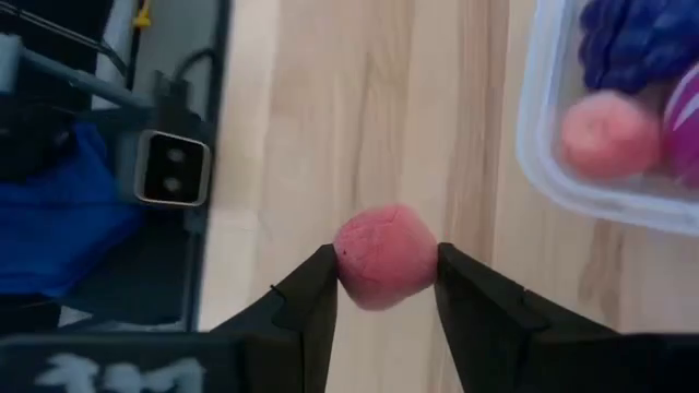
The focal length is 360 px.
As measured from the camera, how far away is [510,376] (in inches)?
2.44

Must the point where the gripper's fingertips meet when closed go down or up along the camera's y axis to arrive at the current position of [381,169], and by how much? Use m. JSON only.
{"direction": "up", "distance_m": 0.034}

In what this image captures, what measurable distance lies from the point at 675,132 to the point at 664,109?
0.034ft

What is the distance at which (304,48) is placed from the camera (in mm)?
218

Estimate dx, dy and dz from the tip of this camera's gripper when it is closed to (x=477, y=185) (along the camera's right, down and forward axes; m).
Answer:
(0.048, -0.025, 0.054)

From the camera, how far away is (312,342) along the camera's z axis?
69 millimetres

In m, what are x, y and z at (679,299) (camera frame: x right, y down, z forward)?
(0.120, 0.037, 0.127)

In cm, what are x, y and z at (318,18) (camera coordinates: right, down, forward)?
(-2.0, -11.0, 21.5)

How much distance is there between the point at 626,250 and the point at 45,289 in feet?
2.754

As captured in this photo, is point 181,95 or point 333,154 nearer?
point 333,154

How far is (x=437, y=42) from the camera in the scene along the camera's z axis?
0.178 meters

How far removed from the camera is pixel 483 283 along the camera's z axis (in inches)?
3.01

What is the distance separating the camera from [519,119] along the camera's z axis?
157mm

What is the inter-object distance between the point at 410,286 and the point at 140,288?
698mm

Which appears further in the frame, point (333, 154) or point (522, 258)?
point (333, 154)

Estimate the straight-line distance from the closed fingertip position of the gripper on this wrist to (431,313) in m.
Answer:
0.076

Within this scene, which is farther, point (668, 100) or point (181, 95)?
point (181, 95)

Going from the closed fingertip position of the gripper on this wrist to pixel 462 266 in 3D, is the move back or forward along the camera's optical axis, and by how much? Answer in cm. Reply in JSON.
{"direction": "back", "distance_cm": 2.3}

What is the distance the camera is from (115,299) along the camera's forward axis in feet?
2.147

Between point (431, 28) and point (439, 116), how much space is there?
0.152 ft

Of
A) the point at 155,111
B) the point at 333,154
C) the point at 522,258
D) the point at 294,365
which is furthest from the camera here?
the point at 155,111

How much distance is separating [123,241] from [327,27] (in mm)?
658

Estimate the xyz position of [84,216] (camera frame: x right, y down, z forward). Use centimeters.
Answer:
(-47.0, 3.3, 61.8)

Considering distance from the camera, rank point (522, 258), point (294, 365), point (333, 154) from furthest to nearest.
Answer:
point (333, 154)
point (522, 258)
point (294, 365)

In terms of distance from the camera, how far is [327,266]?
0.087 meters

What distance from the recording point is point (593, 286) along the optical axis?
13.9 cm

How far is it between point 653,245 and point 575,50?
0.079m
